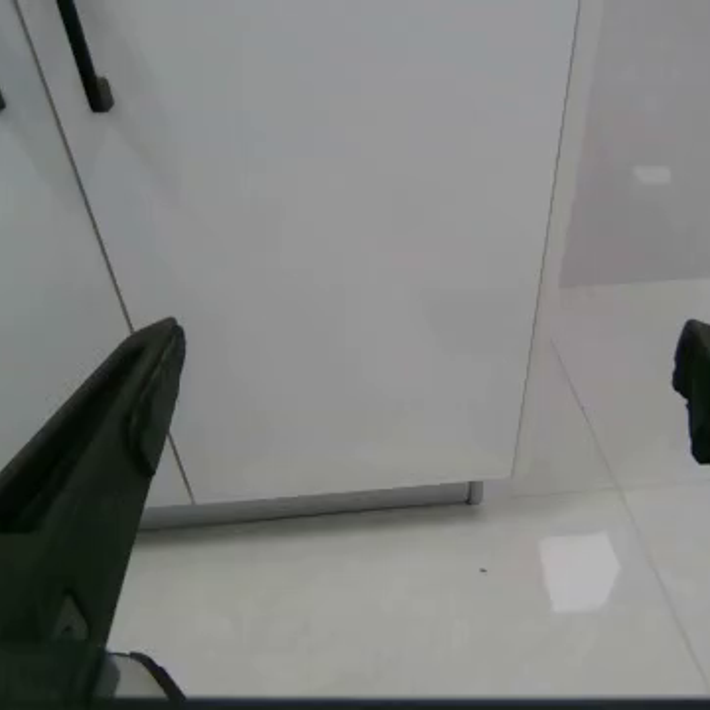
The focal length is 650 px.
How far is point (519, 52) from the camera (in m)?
0.466
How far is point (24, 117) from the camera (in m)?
0.471
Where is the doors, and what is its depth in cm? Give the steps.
Location: (314, 217)
Endpoints: (109, 251), (543, 251)
Size in pixels = 543 - 109 = 434 px
Real size ≈ 37.5 cm
Distance = focal length * real size / size in pixels = 650 * 37.5 / 434 = 56.2 cm
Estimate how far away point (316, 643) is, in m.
0.728
